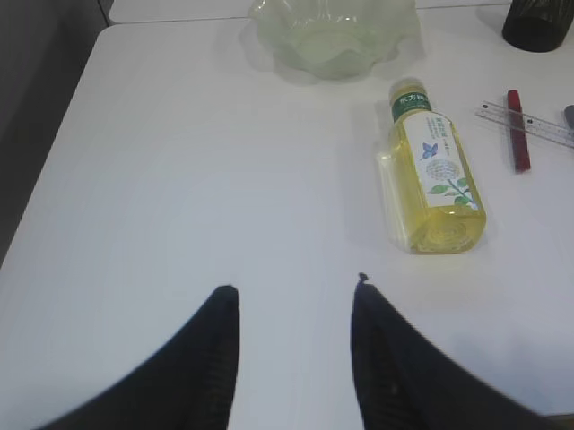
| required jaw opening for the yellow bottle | 6.3 centimetres |
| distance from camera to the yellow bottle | 38.9 centimetres |
